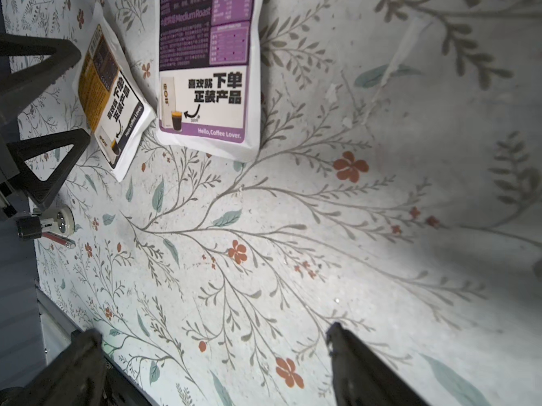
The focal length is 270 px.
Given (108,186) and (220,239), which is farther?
(108,186)

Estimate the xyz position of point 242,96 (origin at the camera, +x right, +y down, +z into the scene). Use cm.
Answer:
(-1.7, -5.7, 15.3)

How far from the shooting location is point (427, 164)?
12.6 cm

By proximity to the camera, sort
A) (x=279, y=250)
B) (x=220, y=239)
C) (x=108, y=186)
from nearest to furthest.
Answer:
(x=279, y=250) < (x=220, y=239) < (x=108, y=186)

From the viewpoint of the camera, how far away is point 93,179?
280mm

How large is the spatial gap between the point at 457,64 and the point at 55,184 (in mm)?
288

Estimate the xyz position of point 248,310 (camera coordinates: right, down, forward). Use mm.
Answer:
(-17, 68, 189)

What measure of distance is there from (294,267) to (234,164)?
7.0 centimetres

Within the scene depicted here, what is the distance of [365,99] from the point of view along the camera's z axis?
0.132 meters

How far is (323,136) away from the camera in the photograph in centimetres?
14.4

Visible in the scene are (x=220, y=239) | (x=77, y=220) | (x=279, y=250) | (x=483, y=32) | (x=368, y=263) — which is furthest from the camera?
(x=77, y=220)

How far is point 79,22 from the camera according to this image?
0.812ft

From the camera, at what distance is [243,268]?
0.185 metres

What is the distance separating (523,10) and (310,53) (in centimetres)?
7.3

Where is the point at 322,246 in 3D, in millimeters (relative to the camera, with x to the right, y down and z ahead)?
(25, 21, 154)

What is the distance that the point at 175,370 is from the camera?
0.248 m

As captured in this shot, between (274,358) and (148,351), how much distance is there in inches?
6.37

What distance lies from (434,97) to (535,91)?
1.05 inches

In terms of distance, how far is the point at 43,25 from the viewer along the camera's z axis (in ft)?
0.968

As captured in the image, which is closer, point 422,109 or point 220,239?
point 422,109

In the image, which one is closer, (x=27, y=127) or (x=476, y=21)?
(x=476, y=21)

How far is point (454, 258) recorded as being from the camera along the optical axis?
0.127 meters

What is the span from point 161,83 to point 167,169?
62 mm
